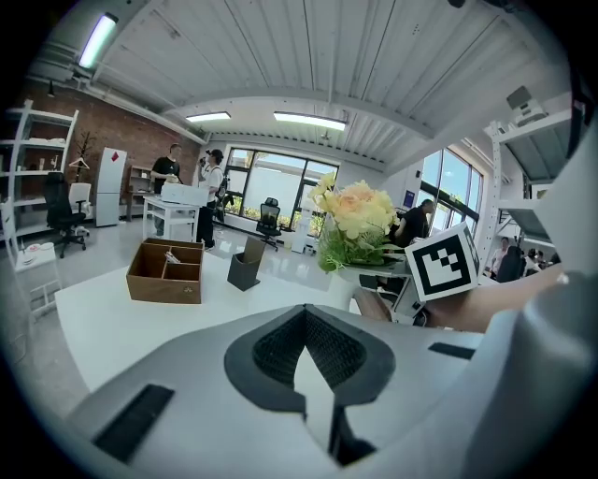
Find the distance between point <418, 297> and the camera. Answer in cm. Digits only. 12.0
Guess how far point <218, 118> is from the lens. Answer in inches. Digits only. 80.1
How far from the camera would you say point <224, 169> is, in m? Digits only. 3.753
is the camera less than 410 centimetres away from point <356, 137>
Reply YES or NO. YES.
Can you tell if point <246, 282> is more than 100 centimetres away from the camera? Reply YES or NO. NO.
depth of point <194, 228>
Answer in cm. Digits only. 181.7
